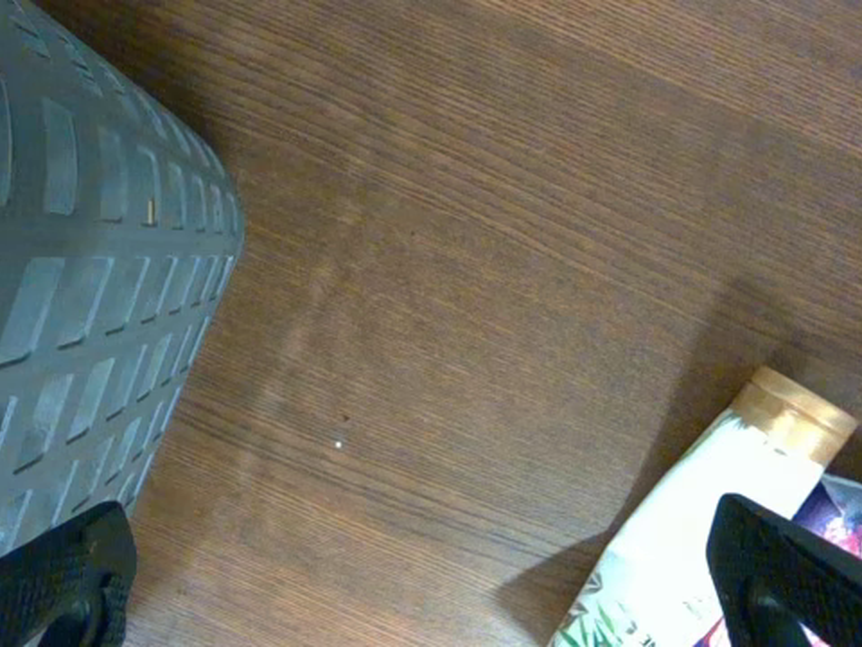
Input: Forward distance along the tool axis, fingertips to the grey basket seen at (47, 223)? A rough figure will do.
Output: The along-axis distance from the fingertips to the grey basket seen at (47, 223) works out to 5 centimetres.
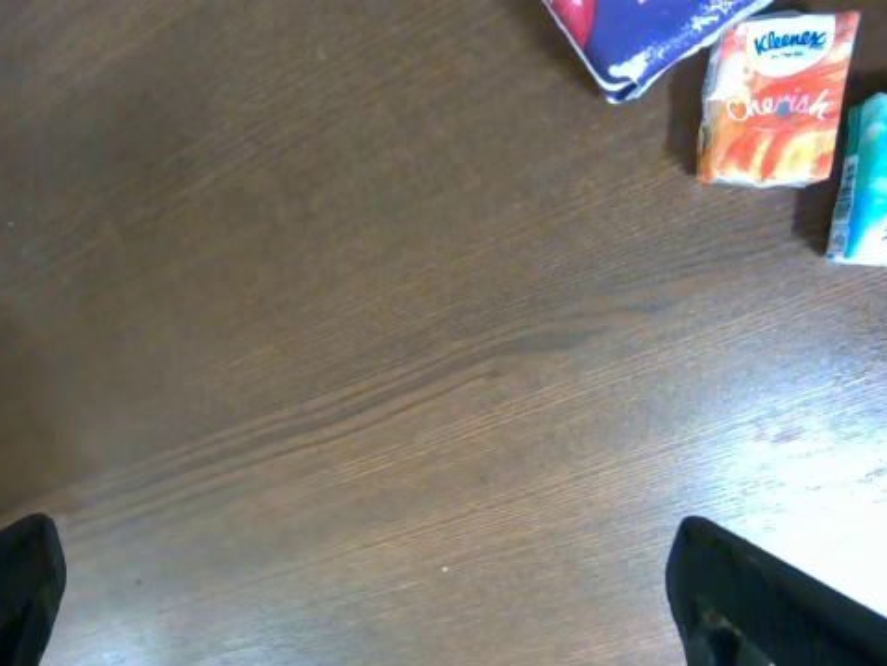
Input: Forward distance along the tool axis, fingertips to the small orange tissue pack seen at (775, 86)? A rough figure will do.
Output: The along-axis distance from the fingertips to the small orange tissue pack seen at (775, 86) works out to 23 centimetres.
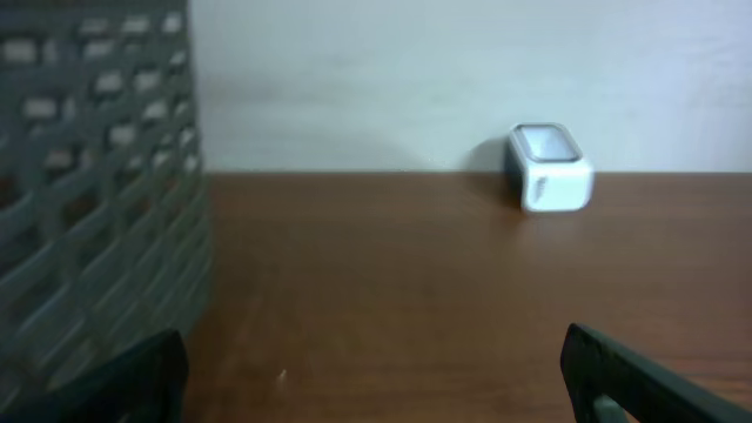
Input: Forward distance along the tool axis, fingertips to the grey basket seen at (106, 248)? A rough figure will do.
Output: The along-axis distance from the fingertips to the grey basket seen at (106, 248) works out to 9 centimetres.
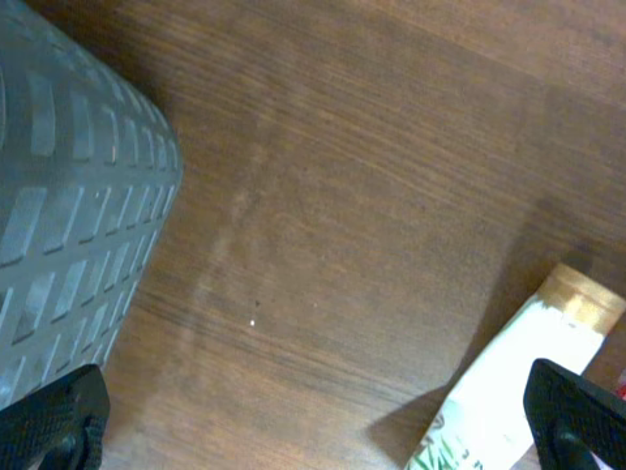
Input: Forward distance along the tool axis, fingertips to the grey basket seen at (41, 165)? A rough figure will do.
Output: The along-axis distance from the fingertips to the grey basket seen at (41, 165) works out to 5 centimetres.
